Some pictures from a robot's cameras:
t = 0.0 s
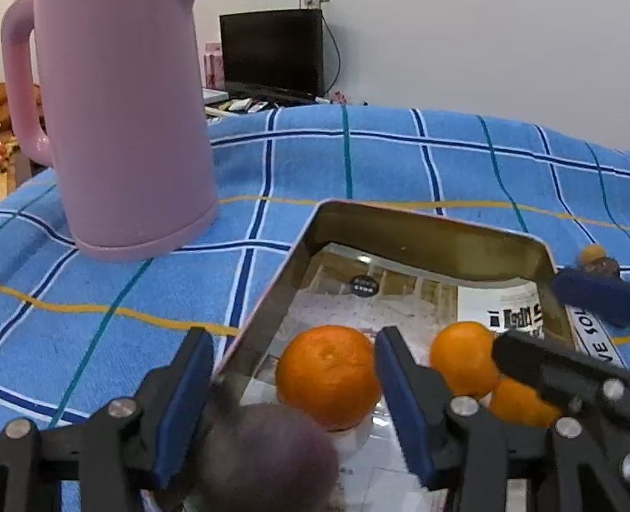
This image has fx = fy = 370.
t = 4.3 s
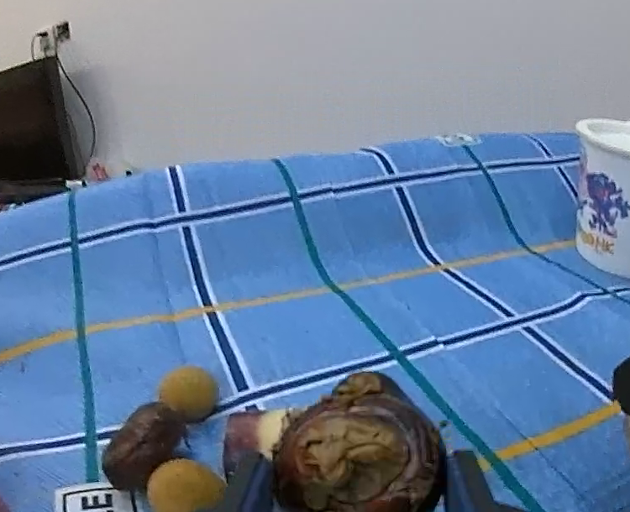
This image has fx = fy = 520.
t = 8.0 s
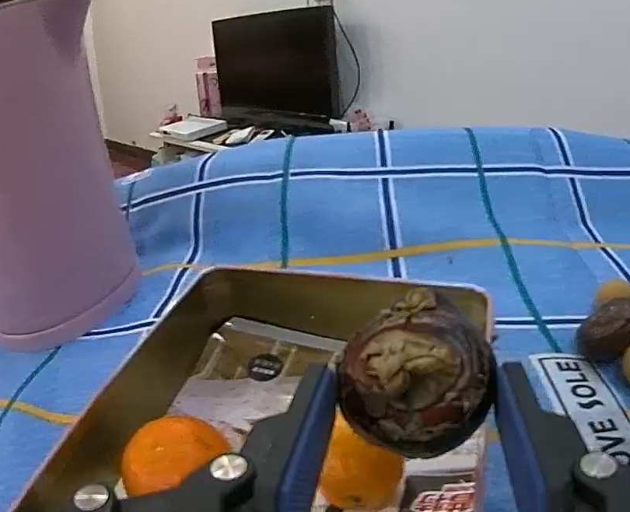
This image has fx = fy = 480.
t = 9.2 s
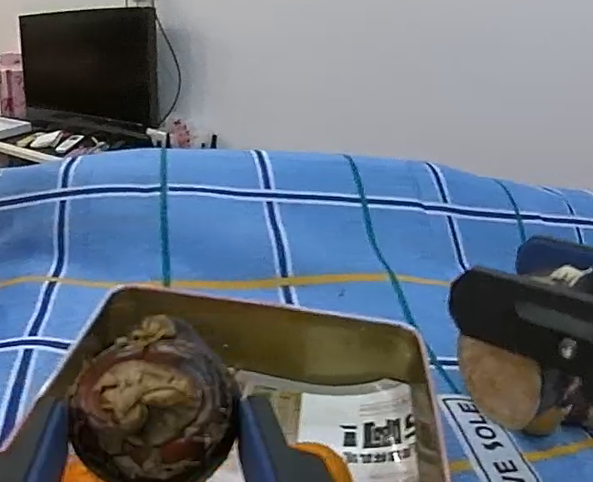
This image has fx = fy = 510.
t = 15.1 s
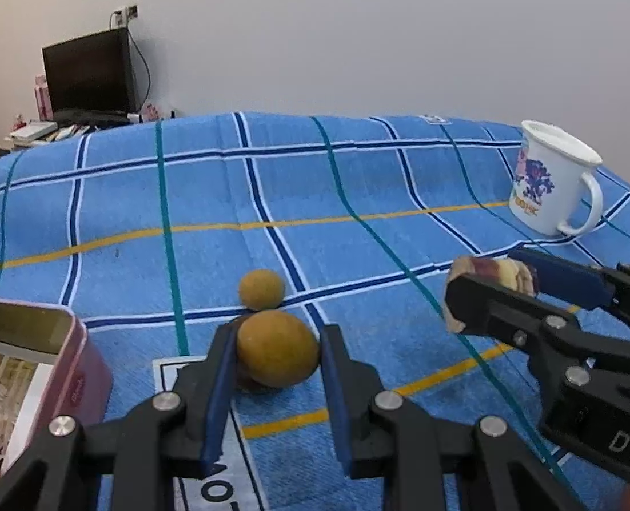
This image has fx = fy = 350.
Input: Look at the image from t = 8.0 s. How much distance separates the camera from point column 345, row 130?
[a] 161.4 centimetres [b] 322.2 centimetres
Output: a
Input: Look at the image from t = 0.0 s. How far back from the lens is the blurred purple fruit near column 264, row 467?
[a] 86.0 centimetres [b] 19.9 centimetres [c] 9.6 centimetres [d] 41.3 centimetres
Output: c
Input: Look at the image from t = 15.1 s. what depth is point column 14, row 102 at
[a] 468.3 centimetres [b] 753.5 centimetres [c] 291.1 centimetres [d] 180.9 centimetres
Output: d
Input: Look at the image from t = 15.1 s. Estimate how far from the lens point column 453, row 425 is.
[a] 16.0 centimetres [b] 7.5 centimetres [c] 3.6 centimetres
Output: b
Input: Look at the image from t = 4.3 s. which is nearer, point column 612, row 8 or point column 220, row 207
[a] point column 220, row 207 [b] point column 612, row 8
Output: a
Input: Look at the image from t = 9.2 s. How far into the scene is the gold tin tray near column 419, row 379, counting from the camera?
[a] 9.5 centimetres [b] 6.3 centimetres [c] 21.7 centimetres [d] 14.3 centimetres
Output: c
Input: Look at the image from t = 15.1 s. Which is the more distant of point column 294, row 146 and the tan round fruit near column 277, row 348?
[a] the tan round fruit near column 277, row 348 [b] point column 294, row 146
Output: b
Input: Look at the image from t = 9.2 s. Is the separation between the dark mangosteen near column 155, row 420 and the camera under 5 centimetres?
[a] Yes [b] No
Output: b
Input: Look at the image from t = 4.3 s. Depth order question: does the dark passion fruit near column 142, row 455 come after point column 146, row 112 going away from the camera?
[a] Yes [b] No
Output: b
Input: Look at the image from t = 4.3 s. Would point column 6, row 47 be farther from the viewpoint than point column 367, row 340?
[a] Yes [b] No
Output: a
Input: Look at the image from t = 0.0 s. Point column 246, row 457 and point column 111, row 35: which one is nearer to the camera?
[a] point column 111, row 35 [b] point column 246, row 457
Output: b
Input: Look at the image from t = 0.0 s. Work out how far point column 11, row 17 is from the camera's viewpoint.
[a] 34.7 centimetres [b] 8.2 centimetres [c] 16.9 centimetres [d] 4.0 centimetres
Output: c
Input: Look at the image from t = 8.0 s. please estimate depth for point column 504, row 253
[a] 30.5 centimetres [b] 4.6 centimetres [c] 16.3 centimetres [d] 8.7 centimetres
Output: a
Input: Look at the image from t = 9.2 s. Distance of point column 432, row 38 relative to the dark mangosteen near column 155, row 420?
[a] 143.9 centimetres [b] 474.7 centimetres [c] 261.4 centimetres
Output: a
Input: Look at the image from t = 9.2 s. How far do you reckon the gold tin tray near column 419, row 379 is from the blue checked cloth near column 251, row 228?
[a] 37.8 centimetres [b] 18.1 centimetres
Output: b
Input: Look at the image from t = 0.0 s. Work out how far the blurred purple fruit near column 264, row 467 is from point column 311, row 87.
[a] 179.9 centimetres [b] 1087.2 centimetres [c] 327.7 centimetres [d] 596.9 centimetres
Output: a
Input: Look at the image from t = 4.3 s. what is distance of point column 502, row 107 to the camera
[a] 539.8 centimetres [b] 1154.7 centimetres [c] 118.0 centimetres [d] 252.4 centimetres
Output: c
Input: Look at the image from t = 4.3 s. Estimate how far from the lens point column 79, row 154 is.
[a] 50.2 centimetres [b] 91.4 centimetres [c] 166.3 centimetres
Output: c
